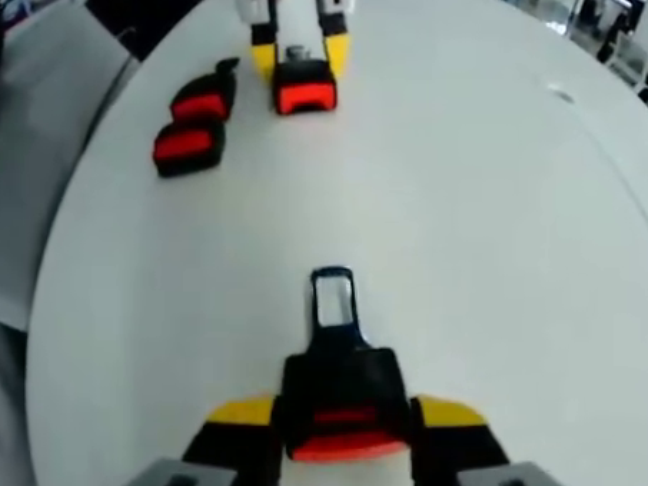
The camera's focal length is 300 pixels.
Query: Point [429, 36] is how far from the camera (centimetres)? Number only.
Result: 36.9
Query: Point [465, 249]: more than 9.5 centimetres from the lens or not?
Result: yes
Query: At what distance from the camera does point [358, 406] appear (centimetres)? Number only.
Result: 10.3
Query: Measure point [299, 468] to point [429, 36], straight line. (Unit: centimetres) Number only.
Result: 52.8
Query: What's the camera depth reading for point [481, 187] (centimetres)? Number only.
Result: 19.4
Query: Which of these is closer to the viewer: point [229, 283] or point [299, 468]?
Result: point [299, 468]
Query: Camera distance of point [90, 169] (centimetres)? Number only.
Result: 22.6
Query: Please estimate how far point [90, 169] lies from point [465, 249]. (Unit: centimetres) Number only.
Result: 32.7
